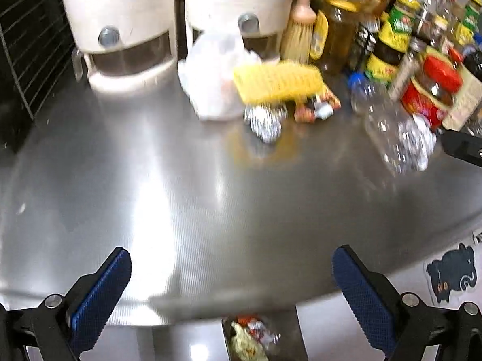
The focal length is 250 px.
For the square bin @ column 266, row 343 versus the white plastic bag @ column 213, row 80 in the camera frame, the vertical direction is down.
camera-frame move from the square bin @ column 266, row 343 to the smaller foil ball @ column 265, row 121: 0.058 m to the left, 0.516 m up and 0.321 m back
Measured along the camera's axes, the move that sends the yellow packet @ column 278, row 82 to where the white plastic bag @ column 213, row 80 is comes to 0.067 m to the left, 0.006 m up and 0.011 m forward.
